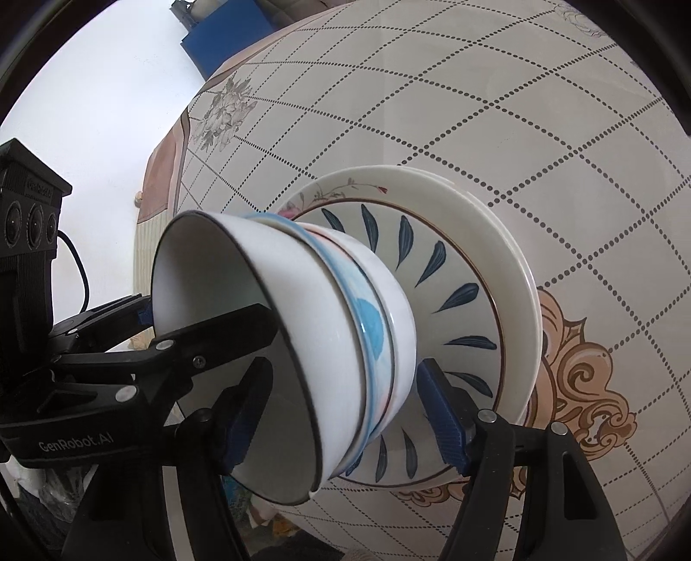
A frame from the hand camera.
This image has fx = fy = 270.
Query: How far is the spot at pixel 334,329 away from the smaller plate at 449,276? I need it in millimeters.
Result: 77 millimeters
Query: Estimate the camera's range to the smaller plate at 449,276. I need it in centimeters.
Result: 12.1 centimeters
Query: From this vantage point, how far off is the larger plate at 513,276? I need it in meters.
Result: 0.094 meters
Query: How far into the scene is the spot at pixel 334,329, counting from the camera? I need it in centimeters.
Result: 6.8 centimeters
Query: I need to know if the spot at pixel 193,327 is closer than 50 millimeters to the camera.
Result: no
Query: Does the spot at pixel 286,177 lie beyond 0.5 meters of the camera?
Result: no
